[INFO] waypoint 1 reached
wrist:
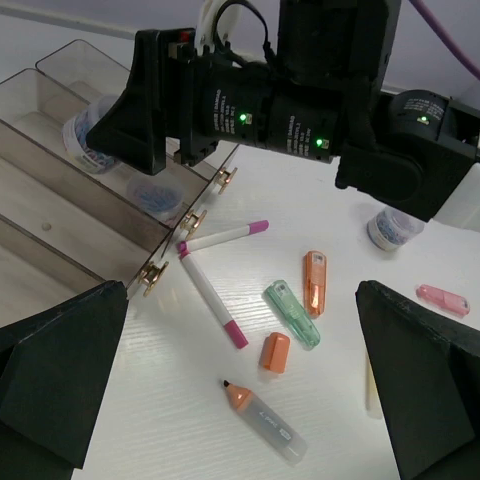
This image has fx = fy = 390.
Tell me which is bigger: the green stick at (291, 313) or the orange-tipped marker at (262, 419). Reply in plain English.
It'd be the orange-tipped marker.

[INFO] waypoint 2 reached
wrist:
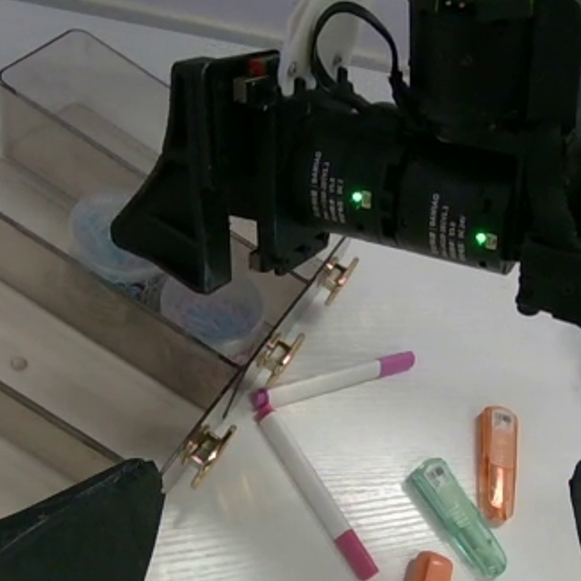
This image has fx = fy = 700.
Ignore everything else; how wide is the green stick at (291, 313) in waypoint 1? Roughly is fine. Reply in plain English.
Approximately 3 centimetres.

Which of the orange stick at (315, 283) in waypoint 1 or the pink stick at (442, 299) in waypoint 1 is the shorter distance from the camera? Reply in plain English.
That would be the orange stick.

